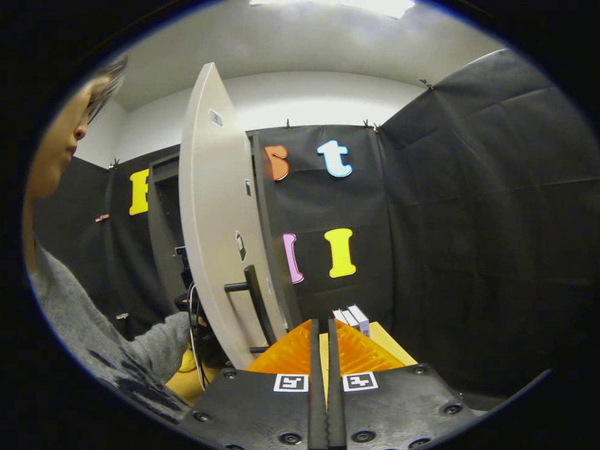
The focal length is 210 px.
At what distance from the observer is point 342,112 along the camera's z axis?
1178 mm

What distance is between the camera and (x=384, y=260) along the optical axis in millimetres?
1081

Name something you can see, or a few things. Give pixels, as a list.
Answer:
- open cabinet door [217, 237]

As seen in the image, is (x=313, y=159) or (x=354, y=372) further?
(x=313, y=159)

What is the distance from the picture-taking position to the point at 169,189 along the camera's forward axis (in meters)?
0.631

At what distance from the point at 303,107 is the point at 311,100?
0.370ft

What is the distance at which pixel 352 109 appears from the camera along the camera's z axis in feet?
3.896

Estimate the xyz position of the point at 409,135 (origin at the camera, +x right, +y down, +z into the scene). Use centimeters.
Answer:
(55.7, -54.0, 83.4)

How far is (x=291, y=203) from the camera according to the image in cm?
107.4

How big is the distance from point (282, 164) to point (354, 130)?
21.30 inches

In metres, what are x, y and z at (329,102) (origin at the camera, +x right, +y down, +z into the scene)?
(0.189, -1.010, 1.186)

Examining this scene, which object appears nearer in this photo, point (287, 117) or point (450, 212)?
point (450, 212)

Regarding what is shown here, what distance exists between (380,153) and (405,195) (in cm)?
37.6

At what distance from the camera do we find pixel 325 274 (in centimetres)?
106.6

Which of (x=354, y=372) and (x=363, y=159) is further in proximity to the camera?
(x=363, y=159)

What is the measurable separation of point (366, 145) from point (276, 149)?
1.812ft

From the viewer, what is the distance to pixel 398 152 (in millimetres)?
954

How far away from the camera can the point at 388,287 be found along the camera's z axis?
107.4 cm
